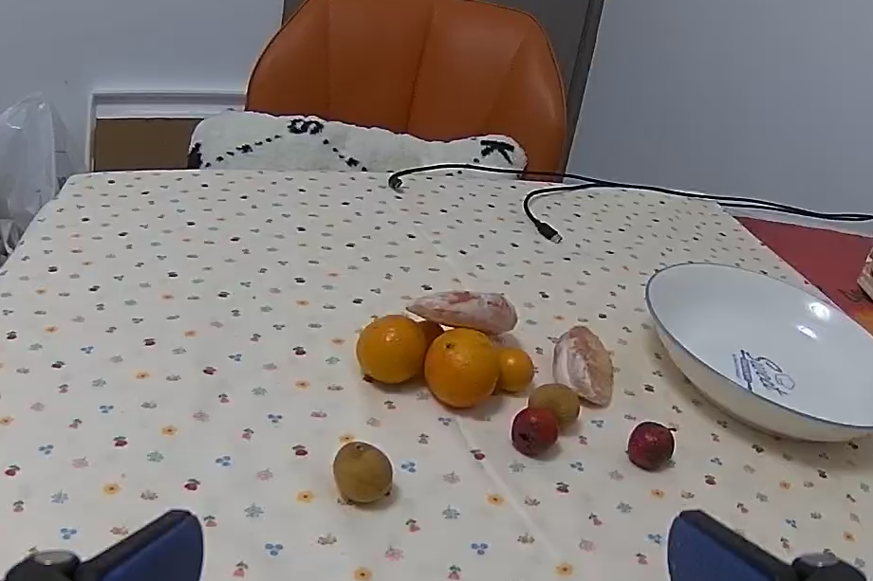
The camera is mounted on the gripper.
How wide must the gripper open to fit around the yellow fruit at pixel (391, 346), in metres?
0.038 metres
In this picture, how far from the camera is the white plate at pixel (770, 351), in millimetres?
492 millimetres
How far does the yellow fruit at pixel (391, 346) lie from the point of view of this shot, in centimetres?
37.4 centimetres
